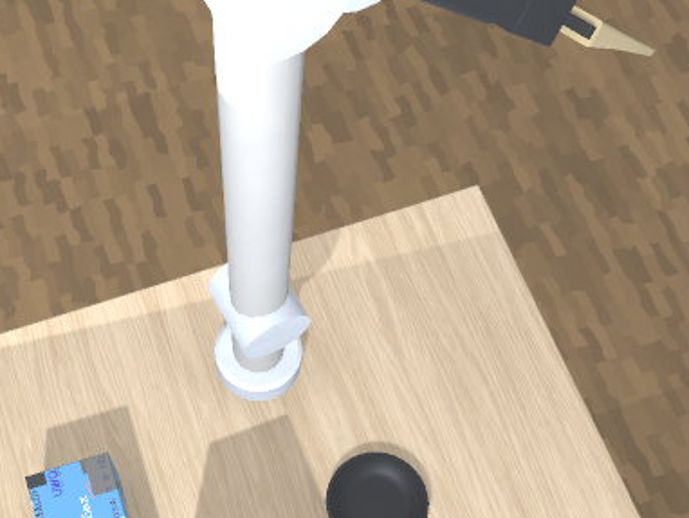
Q: Compared with the surface at <224, 174>, is the surface at <246, 372> farther from the camera? Reply YES or NO.
A: YES
Q: What distance separates the surface at <309, 266> from the camera? (Unit: centimeters) Round it. Leave out the unit.
A: 100
Q: Depth-wise, which is further back, the bowl at <377, 502> or the surface at <260, 35>?
A: bowl at <377, 502>
